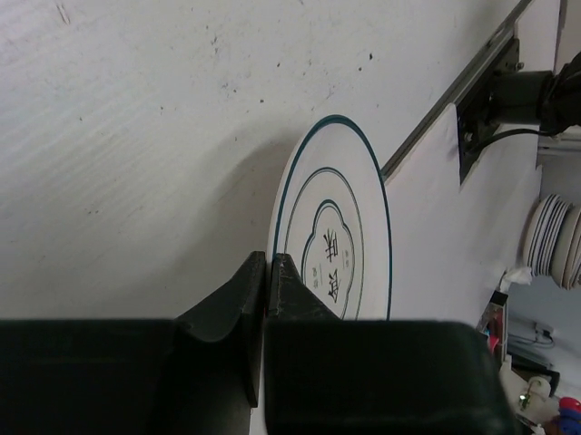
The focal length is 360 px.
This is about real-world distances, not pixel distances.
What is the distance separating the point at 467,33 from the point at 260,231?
339 millimetres

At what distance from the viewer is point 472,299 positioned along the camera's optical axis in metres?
0.647

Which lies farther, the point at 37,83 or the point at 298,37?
the point at 298,37

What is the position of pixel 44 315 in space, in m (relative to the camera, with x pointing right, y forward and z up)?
(-0.106, 0.156, -0.042)

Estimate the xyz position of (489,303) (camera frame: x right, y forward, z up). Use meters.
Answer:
(0.438, 0.750, -0.175)

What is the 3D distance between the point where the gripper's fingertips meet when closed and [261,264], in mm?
23

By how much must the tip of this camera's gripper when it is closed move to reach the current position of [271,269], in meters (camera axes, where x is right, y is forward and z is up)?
(0.001, -0.028, 0.000)

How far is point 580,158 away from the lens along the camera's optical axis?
72.7cm

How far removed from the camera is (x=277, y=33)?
8.22 inches

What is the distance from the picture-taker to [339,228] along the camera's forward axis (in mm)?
238

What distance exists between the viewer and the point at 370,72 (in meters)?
0.280

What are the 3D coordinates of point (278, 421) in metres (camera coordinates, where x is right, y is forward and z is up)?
(0.000, 0.029, -0.016)

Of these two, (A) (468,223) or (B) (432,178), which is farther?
(A) (468,223)

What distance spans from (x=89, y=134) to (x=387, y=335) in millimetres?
158

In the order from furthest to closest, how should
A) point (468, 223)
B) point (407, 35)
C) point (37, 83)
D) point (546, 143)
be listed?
point (546, 143) > point (468, 223) > point (407, 35) > point (37, 83)

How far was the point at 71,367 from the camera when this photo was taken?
0.031 m

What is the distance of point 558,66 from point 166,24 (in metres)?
0.767

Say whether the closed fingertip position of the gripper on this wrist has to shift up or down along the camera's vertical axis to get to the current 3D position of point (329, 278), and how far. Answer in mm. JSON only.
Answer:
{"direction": "down", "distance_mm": 21}

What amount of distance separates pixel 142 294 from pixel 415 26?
30.9cm

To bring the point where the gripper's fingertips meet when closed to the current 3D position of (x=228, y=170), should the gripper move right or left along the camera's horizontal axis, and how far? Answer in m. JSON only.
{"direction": "left", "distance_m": 0.027}

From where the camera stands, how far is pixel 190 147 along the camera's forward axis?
0.186 meters

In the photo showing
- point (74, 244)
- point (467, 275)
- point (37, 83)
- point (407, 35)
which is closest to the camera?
point (37, 83)

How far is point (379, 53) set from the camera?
0.926ft

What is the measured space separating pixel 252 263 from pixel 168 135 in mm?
89

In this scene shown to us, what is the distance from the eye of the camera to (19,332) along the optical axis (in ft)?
0.110

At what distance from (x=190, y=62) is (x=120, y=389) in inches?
6.91

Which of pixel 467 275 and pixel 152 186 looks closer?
pixel 152 186
